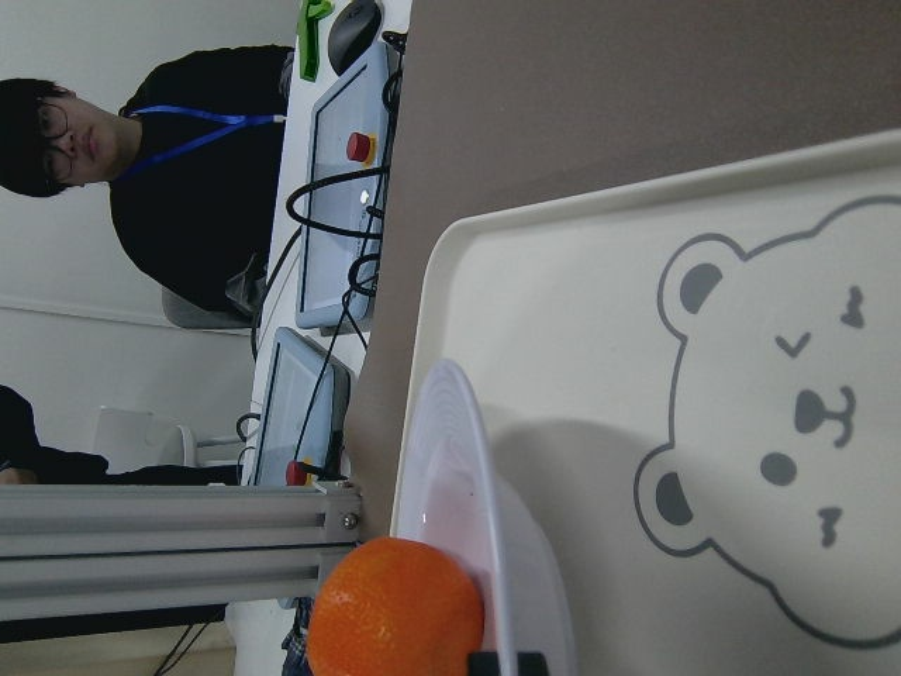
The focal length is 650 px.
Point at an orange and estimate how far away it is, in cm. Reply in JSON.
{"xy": [399, 611], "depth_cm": 18.1}
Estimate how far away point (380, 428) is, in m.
0.400
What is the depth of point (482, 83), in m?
0.351
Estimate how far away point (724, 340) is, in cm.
20.2
